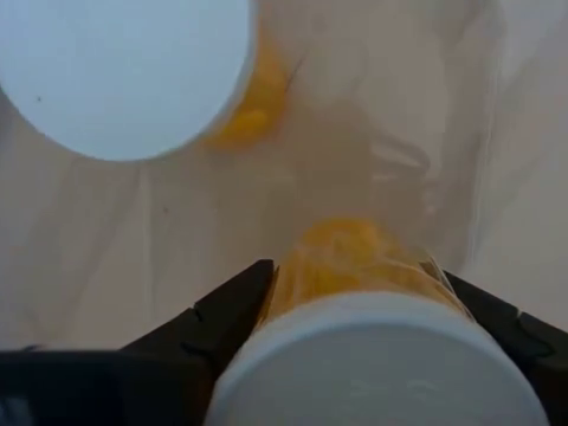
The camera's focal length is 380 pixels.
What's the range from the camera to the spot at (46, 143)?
5.6 inches
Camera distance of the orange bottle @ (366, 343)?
2.0 inches
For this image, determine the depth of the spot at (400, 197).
5.1 inches
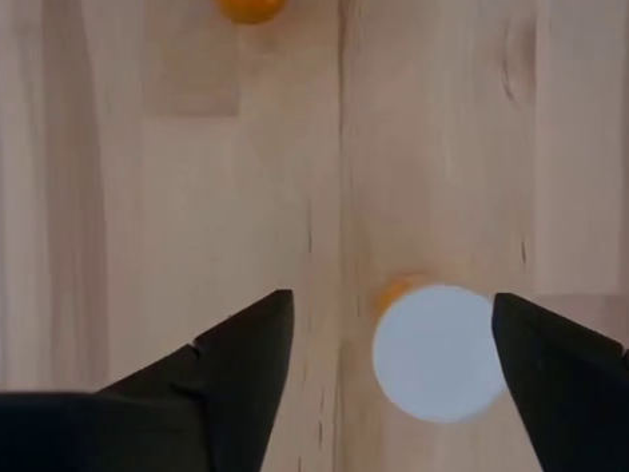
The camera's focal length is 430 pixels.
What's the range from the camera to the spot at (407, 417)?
7.8 inches
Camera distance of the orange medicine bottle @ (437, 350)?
5.2 inches
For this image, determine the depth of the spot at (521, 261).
7.6 inches
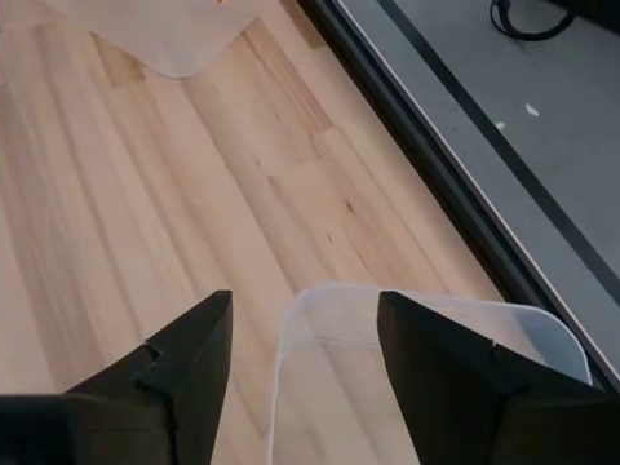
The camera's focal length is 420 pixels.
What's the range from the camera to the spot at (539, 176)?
55.8 inches
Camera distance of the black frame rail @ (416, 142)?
12.4 inches
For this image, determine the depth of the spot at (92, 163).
10.7 inches
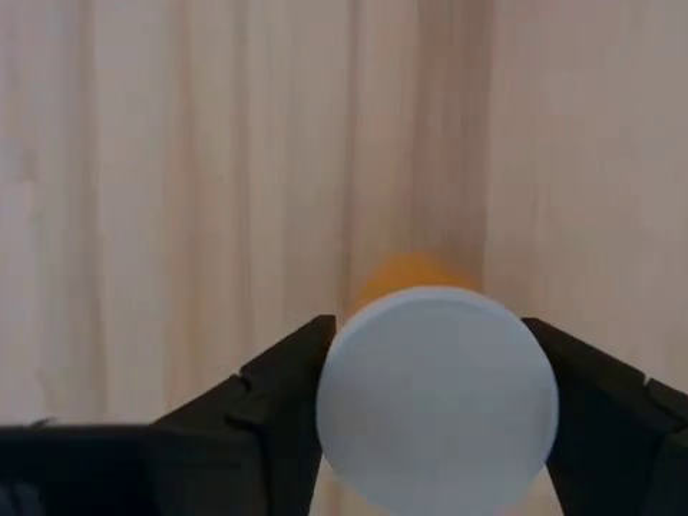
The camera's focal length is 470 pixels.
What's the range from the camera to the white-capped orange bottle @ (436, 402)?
3.1 inches
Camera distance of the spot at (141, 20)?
6.7 inches
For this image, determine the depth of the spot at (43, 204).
7.0 inches
